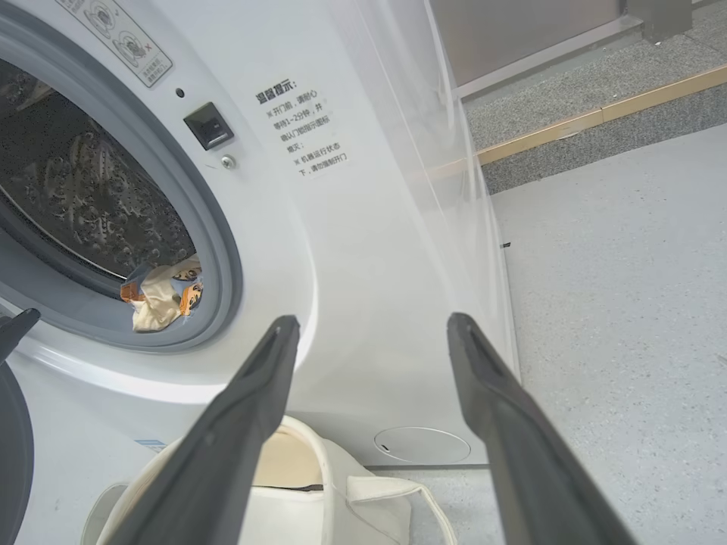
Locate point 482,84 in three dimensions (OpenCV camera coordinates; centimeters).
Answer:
(29.9, -47.6, 92.8)

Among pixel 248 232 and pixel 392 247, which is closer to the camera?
pixel 392 247

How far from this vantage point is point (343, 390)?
356mm

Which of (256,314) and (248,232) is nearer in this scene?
(248,232)

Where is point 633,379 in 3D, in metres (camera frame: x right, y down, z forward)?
(0.337, 0.134, 0.451)

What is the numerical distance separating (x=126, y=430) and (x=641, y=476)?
2.229 feet

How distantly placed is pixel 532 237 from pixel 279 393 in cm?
70.4

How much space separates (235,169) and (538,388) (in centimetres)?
46.2

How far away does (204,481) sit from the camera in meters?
0.061

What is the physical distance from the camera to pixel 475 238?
379 mm

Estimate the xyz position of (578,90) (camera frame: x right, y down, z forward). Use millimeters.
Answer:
(467, -397, 788)

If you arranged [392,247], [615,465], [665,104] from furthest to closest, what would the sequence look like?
[665,104], [615,465], [392,247]

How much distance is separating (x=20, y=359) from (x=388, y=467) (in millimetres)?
476

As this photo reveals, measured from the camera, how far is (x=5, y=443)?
15.89 inches

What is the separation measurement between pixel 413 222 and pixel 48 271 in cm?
42.9

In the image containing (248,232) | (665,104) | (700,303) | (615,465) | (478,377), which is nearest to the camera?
(478,377)

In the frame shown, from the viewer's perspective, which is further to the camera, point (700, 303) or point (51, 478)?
point (51, 478)

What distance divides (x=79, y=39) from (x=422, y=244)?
218mm

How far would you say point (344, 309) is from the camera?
10.85 inches

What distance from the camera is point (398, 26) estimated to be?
0.846ft

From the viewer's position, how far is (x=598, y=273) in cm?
58.1

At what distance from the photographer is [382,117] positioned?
18.9 centimetres

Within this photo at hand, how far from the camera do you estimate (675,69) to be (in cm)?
69.0
